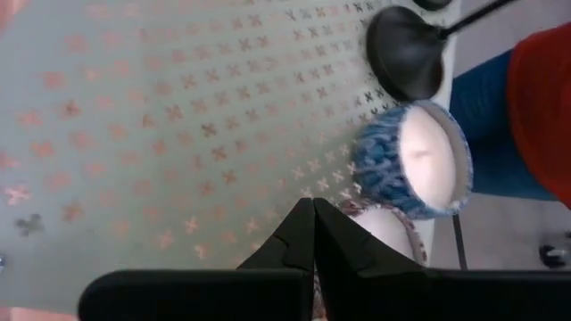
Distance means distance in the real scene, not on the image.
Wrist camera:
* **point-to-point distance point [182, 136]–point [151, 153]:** 1.6 centimetres.
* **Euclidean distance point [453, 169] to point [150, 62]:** 17.3 centimetres.
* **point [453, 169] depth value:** 16.5 centimetres.
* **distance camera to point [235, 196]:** 14.6 centimetres.
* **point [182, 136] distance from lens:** 14.0 centimetres.
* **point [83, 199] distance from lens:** 11.6 centimetres.
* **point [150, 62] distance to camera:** 14.0 centimetres.
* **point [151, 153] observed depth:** 13.3 centimetres.
